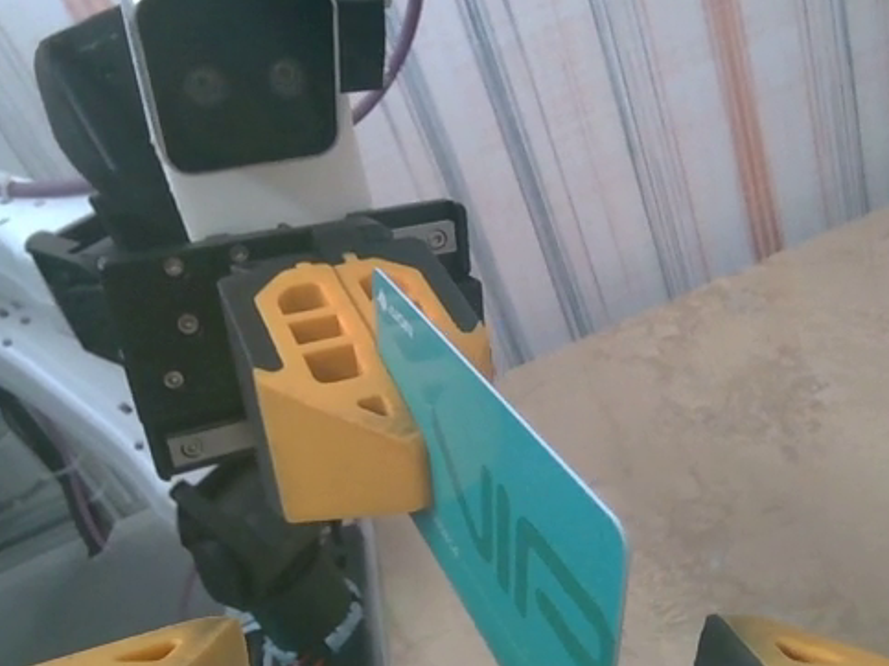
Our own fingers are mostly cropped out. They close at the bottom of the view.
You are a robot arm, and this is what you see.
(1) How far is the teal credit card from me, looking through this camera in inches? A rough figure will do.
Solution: roughly 4 inches
